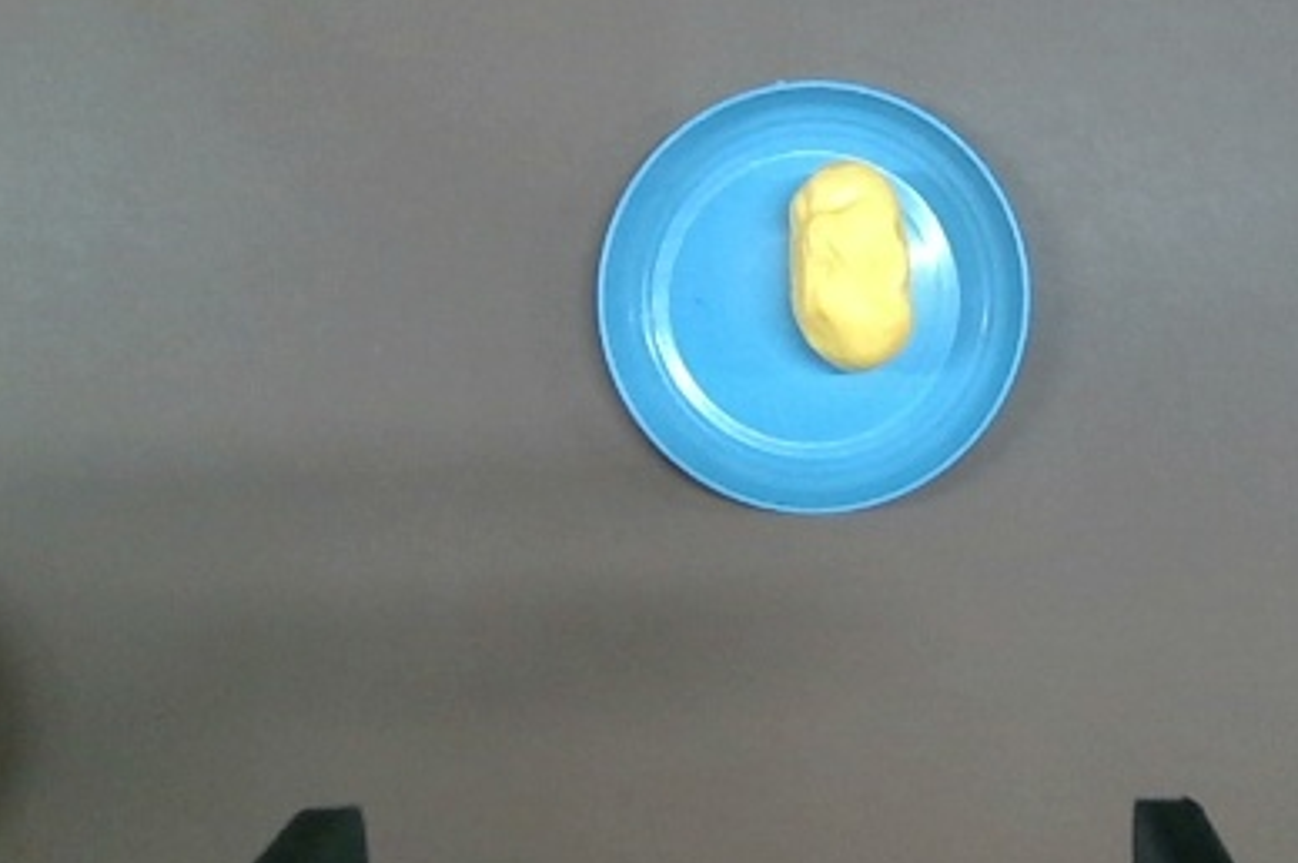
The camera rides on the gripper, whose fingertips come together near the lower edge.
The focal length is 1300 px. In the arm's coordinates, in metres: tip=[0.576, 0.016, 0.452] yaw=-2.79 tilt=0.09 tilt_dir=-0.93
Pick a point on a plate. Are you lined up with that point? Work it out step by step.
Plate: pixel (797, 433)
Spot straight below the gripper: (830, 451)
Gap right in the picture ≈ -0.015 m
Gap up in the picture ≈ 0.009 m
Picture right, in the arm's axes = (cos(yaw), sin(yaw)) = (cos(-2.79), sin(-2.79)) = (-0.939, -0.344)
Picture up, in the arm's axes = (-sin(yaw), cos(yaw)) = (0.344, -0.939)
Move = gap right · picture right + gap up · picture up = -0.015 · (-0.939, -0.344) + 0.009 · (0.344, -0.939) = (0.017, -0.003) m
Goal = tip + move = (0.576, 0.016) + (0.017, -0.003) = (0.593, 0.013) m
Length of the move = √(0.017² + (-0.003)²) = 0.017 m
Lined up (within 0.02 m)? 0.017 < 0.02, so yes
